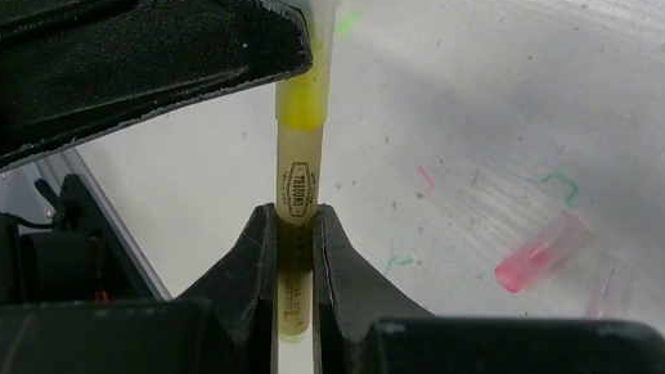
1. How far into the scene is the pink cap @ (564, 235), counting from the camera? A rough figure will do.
Maybe 20 cm.
